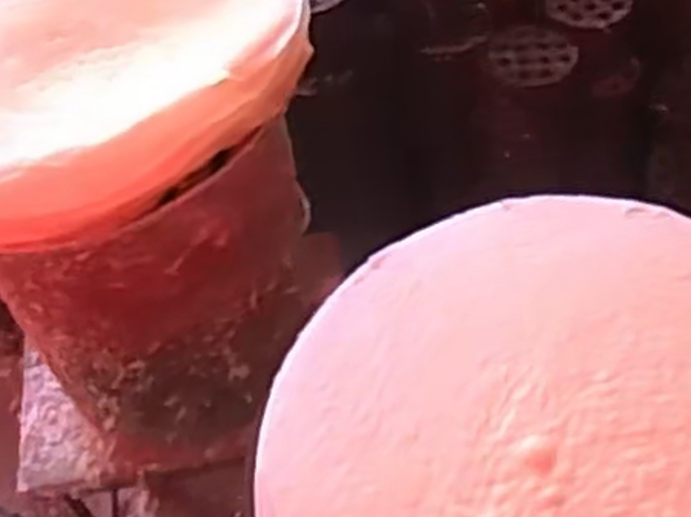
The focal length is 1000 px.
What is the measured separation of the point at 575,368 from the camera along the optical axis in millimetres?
606

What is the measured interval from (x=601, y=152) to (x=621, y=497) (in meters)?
0.639

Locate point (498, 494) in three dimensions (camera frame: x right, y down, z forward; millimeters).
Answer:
(86, 131, 562)

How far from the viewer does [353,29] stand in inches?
41.81

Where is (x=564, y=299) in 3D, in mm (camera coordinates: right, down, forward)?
(142, 27, 641)

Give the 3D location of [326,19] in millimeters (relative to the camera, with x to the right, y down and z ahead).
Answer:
(-20, -253, 1052)

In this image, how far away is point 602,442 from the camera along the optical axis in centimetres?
57.5

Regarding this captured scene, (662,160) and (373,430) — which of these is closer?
(373,430)

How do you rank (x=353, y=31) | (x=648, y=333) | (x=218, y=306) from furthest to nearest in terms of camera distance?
(x=353, y=31) → (x=218, y=306) → (x=648, y=333)

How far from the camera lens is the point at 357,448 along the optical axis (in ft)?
1.965

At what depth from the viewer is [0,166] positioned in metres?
0.713

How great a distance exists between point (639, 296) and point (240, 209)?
315 millimetres

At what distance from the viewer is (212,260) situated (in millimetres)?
810

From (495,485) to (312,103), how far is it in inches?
24.34

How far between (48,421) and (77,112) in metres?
0.414

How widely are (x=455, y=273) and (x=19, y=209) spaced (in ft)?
0.968

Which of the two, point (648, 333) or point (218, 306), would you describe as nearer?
point (648, 333)

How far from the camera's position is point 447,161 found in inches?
44.81

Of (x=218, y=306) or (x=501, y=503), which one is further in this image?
(x=218, y=306)

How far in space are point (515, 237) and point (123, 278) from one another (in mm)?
305

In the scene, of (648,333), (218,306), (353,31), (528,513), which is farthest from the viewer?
(353,31)

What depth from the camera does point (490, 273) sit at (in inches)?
26.00

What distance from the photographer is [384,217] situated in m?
1.162
